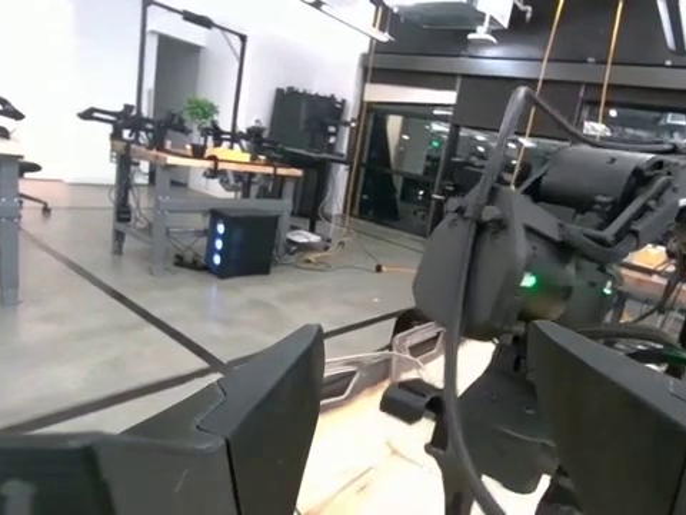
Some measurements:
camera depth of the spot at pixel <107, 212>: 4401 mm.
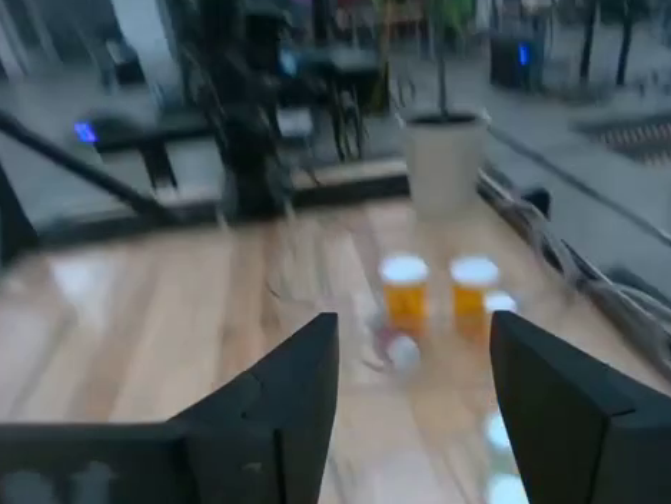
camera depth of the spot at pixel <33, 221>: 714 mm.
